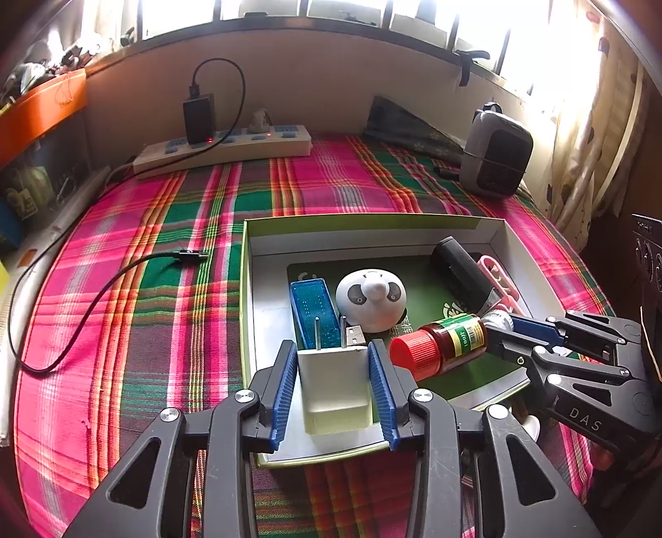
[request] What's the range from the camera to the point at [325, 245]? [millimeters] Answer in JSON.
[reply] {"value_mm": 192}
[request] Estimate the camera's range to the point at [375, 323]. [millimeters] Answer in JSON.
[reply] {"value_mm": 153}
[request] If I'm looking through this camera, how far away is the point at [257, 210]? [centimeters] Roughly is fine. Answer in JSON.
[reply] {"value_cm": 23}
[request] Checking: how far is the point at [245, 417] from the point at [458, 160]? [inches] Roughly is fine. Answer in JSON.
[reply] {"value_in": 19}
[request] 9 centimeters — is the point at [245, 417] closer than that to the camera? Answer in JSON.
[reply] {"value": true}
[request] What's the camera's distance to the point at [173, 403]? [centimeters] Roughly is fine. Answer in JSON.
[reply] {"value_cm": 11}
